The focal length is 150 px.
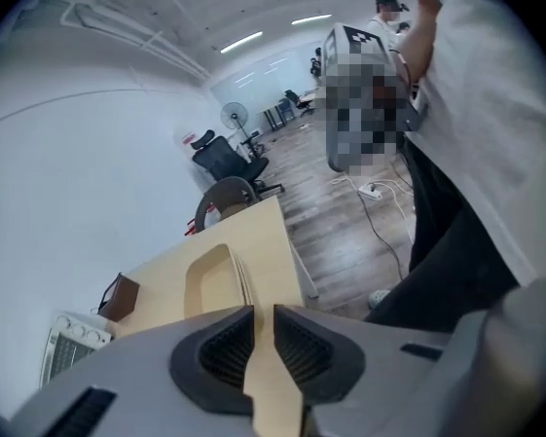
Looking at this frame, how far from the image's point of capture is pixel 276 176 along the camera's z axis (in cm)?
217.7

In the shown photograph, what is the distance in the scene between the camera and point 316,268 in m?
1.005

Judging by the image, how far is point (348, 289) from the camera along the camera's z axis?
81.1 centimetres

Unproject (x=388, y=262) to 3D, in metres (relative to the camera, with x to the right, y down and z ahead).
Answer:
(0.759, 0.269, 0.800)

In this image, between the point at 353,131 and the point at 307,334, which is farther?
the point at 353,131

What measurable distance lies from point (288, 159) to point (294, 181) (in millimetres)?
739

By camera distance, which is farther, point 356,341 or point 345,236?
point 345,236

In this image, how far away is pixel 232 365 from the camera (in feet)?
0.213

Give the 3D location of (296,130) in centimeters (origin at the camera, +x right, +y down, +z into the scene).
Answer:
(57.9, -211.4, 328.6)

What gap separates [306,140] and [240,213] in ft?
8.966

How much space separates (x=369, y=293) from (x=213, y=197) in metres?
1.249

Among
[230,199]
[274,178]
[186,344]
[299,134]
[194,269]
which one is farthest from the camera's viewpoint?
[299,134]

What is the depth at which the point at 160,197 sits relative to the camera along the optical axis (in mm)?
1096

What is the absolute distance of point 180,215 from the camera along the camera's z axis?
1.247 metres

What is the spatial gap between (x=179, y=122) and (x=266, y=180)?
5.540ft

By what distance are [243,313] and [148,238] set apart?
1153 mm

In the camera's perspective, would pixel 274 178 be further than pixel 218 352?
Yes

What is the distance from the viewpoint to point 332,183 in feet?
5.060

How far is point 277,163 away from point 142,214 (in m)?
2.152

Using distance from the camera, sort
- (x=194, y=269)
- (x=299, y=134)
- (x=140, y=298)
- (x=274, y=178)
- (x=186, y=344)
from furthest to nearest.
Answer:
1. (x=299, y=134)
2. (x=274, y=178)
3. (x=140, y=298)
4. (x=194, y=269)
5. (x=186, y=344)

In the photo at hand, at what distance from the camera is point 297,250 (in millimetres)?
1183

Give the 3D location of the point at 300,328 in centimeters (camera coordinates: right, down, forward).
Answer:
(1.6, 6.1, 6.9)

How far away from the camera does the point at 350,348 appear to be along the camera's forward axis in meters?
0.043
